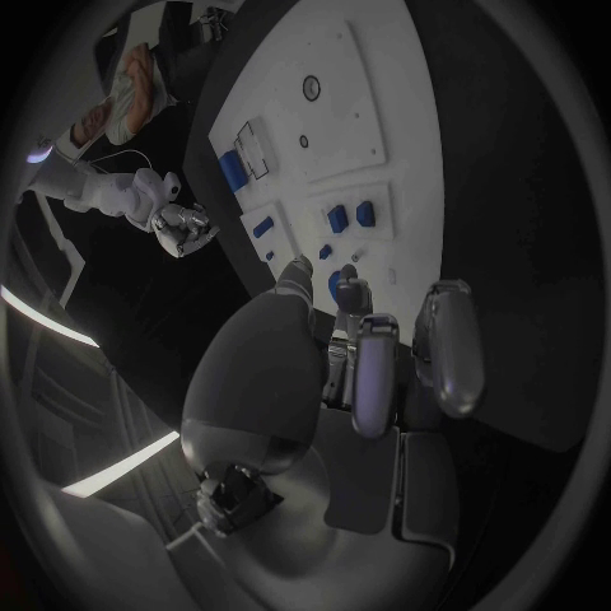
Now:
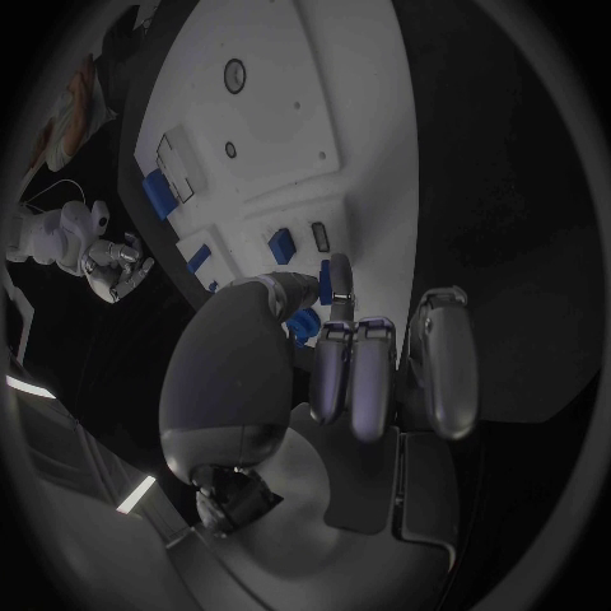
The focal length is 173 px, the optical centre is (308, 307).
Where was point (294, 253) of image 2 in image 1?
[347, 226]
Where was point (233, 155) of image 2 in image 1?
[305, 146]
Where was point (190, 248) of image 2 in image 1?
[253, 220]
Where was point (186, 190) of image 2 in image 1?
[261, 169]
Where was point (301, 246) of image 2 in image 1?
[352, 220]
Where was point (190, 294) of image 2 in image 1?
[242, 268]
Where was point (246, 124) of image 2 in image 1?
[317, 123]
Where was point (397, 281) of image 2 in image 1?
[428, 257]
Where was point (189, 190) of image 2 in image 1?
[264, 169]
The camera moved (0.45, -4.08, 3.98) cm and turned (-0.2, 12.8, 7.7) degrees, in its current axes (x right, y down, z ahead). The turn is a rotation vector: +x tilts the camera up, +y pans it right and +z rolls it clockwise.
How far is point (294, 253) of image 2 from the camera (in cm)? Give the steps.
Same point in image 1: (347, 226)
Lens distortion: too large to triangulate
Depth by eye ≈ 16.6 cm
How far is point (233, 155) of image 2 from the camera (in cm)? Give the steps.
Same point in image 1: (305, 146)
Lens distortion: too large to triangulate
Depth by eye ≈ 11.9 cm
